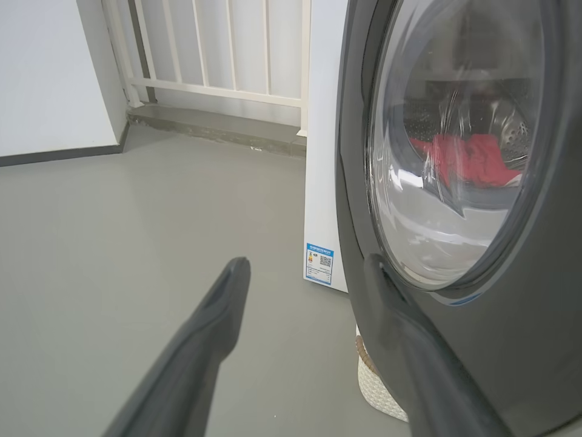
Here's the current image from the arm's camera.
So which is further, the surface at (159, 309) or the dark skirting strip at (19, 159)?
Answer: The dark skirting strip at (19, 159).
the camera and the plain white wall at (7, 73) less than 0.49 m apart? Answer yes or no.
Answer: No.
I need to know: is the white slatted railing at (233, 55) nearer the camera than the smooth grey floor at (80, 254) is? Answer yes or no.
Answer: No.
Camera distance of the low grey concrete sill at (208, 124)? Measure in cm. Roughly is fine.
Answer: 147 cm.
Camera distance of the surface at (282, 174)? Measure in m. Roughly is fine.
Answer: 1.25 m.
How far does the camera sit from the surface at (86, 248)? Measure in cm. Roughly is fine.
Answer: 85 cm.
